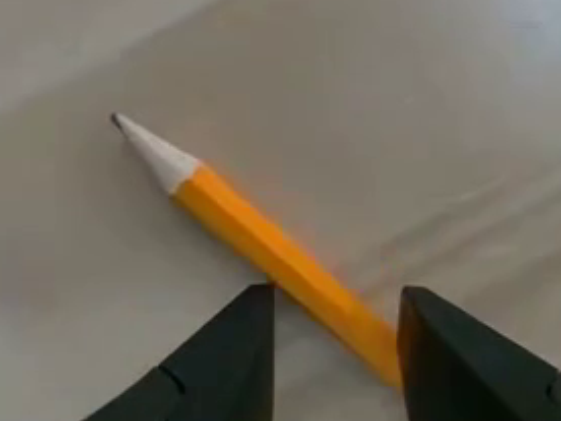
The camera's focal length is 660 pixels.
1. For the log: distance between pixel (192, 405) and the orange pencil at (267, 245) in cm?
4.2 cm
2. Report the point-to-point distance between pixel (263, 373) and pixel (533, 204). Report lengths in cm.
5.5 cm
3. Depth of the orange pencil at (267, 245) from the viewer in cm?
10.6 cm
